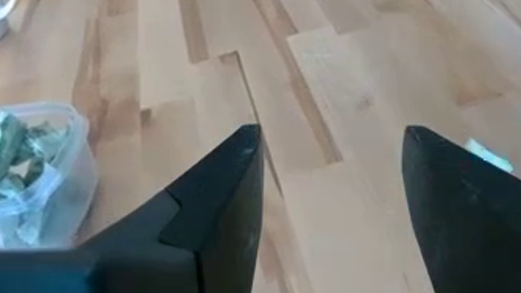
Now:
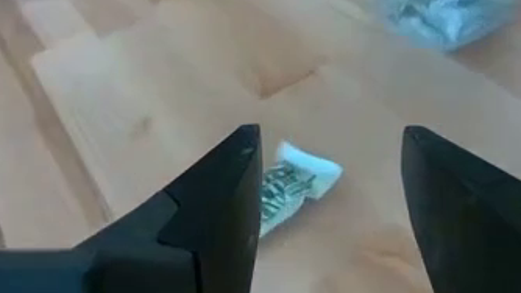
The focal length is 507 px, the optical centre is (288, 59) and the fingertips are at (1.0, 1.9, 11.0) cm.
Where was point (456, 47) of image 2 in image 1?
out of view
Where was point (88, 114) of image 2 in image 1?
[327, 85]
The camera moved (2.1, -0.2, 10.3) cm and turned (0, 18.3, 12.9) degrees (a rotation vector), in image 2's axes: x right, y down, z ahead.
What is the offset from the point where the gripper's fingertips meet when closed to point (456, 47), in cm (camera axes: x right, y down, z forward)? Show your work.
In image 1: out of view, so can't triangulate
Depth ~ 27.1 cm
Right of the camera = (x - centre x) * depth / focal length = (456 - 288) * 27.1 / 507 = 9.0 cm
Down from the camera = (y - centre y) * depth / focal length = (47 - 59) * 27.1 / 507 = -0.6 cm
Offset = (right, down, depth) - fingertips = (9.0, -0.6, 27.1) - (1.0, 1.9, 11.0) = (8.0, -2.5, 16.1) cm
Would closing now pinch that exact spot? no
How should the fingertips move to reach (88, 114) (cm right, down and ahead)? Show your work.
In image 1: (327, 85)
Lens distortion: small
With the camera's turn undone = (327, 85) rotated by (0, -18.3, -12.9) degrees = (169, 95)
Parallax in x = 169 - 88 = 81 px
Pixels from centre = 169 - 288 = -119 px
Depth = (focal length * move right - pixels from centre * move ahead) / parallax = (507 * 2.1 - (-119) * 10.3) / 81 = (1064.7 - (-1225.7)) / 81 = 2290.4 / 81 = 28.3 cm
Right of the camera = (x - centre x) * depth / focal length = (88 - 288) * 28.3 / 507 = -11.2 cm
Down from the camera = (y - centre y) * depth / focal length = (114 - 59) * 28.3 / 507 = 3.1 cm
Offset = (right, down, depth) - fingertips = (-11.2, 3.1, 28.3) - (1.0, 1.9, 11.0) = (-12.2, 1.2, 17.3) cm
Would closing now pinch that exact spot? no
